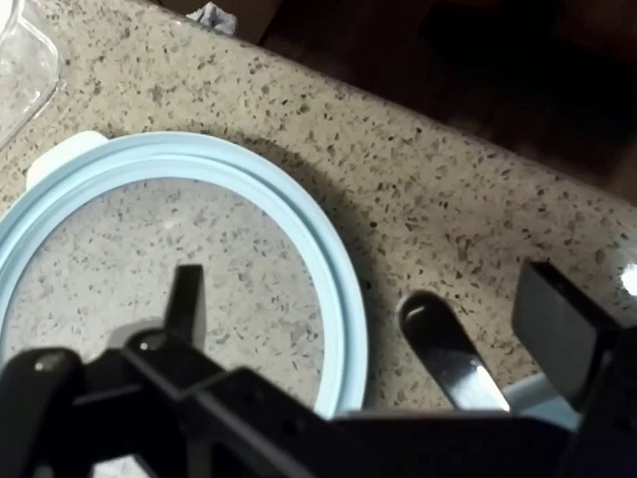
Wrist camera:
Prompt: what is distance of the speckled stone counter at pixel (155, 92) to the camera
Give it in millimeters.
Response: 285mm

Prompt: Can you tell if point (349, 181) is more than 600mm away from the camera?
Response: no

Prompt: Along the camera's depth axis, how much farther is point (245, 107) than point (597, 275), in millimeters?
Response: 37mm

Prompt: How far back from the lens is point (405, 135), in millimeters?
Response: 263mm

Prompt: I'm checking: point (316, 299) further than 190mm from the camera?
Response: yes

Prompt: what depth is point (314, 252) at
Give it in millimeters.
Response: 247mm

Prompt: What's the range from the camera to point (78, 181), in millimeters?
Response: 267mm

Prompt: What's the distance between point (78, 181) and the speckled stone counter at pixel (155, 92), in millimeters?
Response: 59mm

